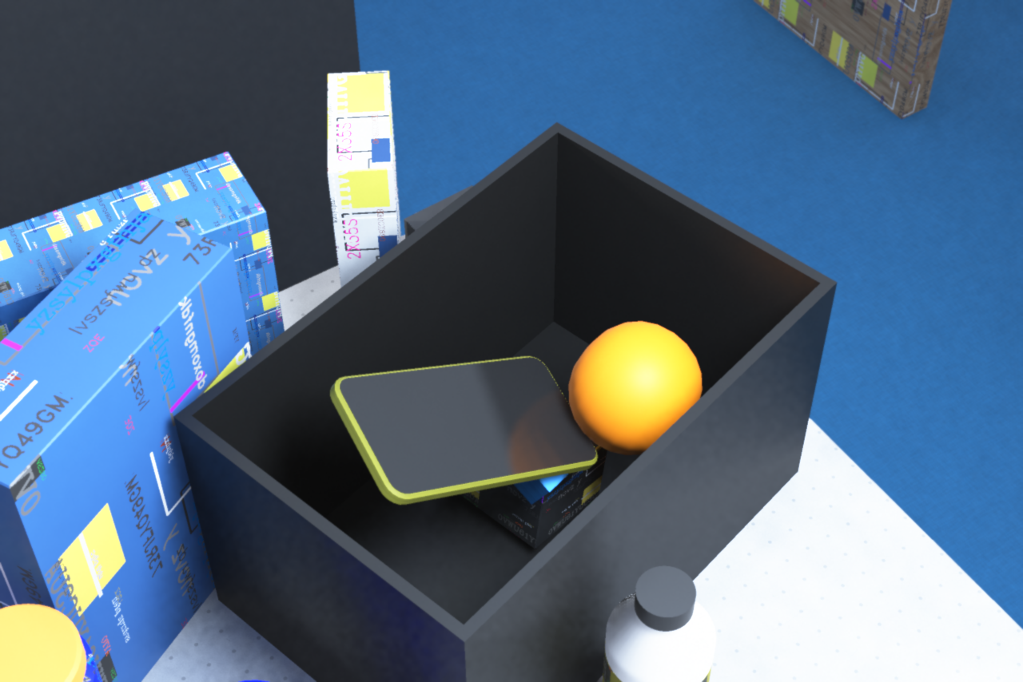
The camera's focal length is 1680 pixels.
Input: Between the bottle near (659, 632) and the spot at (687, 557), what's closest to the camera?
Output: the bottle near (659, 632)
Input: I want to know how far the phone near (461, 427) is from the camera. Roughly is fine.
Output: about 88 centimeters
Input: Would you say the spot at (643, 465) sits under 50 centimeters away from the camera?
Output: nope
